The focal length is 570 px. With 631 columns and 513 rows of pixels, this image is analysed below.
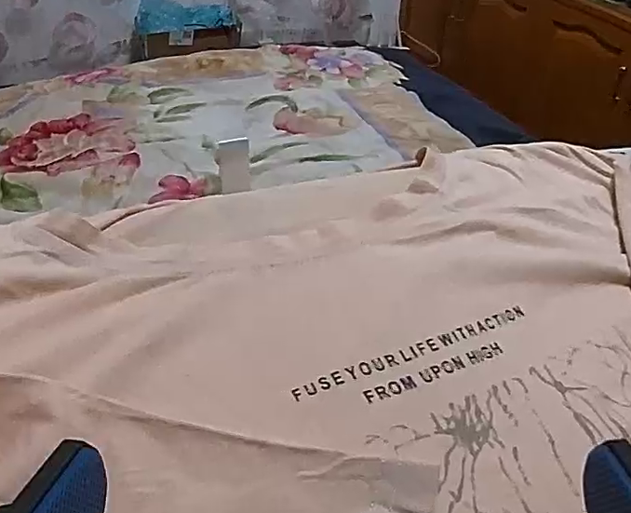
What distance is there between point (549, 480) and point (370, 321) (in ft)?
0.29

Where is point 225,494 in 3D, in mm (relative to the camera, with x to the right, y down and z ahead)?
(-27, 68, 156)

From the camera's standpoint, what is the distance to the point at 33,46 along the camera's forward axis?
1591 mm

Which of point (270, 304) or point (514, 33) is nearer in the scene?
point (270, 304)

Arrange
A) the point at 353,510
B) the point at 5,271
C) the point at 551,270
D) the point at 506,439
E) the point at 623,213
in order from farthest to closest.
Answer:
the point at 623,213 > the point at 551,270 > the point at 5,271 > the point at 506,439 > the point at 353,510

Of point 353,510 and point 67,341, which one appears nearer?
point 353,510

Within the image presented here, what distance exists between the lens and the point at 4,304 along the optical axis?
0.21 m

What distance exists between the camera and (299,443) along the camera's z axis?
0.567 feet

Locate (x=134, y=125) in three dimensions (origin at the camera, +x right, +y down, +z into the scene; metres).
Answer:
(-0.318, -0.232, 0.962)

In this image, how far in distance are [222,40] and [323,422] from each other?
1.62 meters

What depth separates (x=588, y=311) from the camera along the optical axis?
23.1cm

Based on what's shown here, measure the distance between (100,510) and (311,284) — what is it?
0.464ft

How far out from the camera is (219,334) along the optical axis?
206 mm

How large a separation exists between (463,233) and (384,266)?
5.0 cm

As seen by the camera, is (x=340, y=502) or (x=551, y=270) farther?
(x=551, y=270)

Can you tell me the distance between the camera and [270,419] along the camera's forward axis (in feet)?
0.59

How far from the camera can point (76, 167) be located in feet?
2.74

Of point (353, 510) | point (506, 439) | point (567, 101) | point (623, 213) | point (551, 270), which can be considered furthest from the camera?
point (567, 101)

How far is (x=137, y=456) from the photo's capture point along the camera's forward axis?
0.16 metres

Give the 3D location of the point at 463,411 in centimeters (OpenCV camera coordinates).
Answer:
(5.0, 5.2, 18.7)

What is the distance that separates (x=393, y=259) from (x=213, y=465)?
0.404ft

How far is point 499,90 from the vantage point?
1676 mm

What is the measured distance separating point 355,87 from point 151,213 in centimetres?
97.4
